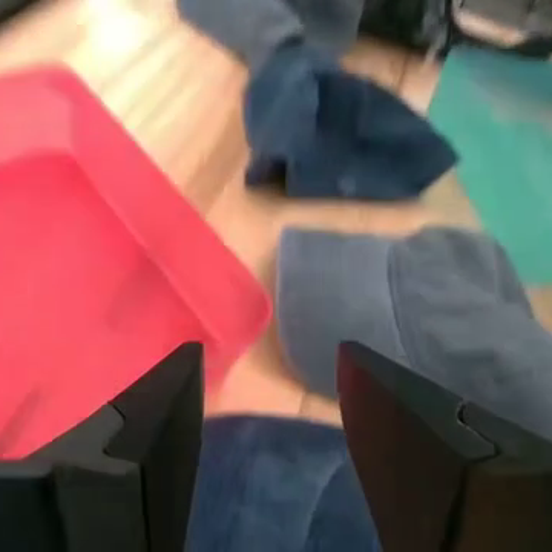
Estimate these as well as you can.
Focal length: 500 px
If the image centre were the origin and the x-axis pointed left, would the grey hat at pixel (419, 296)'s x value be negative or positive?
negative
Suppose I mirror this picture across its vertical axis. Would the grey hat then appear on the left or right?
left
